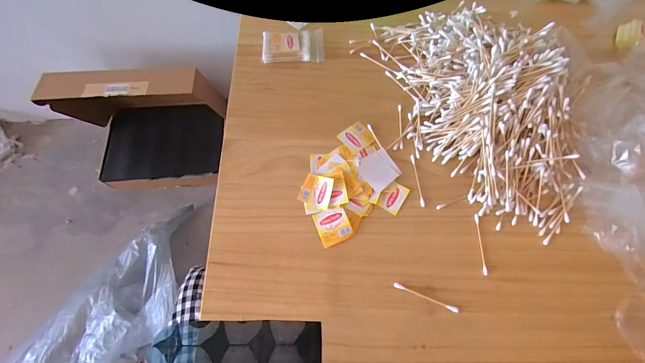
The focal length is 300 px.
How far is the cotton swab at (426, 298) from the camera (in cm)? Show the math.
Opposite edges: (393, 284), (459, 311)
Physical size ~ 7.9 cm
Apparent size = sqrt((459 - 393)**2 + (311 - 284)**2) = 71 px
Depth = focal length * physical size / apparent size = 300 * 7.9 / 71 = 33.4 cm
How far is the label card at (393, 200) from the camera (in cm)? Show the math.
Opposite edges: (400, 184), (385, 210)
Physical size ~ 3.8 cm
Apparent size = sqrt((400 - 385)**2 + (210 - 184)**2) = 30 px
Depth = focal length * physical size / apparent size = 300 * 3.8 / 30 = 38.0 cm
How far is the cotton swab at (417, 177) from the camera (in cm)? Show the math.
Opposite edges: (411, 154), (423, 207)
Physical size ~ 7.0 cm
Apparent size = sqrt((423 - 411)**2 + (207 - 154)**2) = 54 px
Depth = focal length * physical size / apparent size = 300 * 7.0 / 54 = 38.9 cm
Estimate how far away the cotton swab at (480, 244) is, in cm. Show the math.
Opposite edges: (476, 213), (486, 276)
Physical size ~ 7.4 cm
Apparent size = sqrt((486 - 476)**2 + (276 - 213)**2) = 64 px
Depth = focal length * physical size / apparent size = 300 * 7.4 / 64 = 34.7 cm
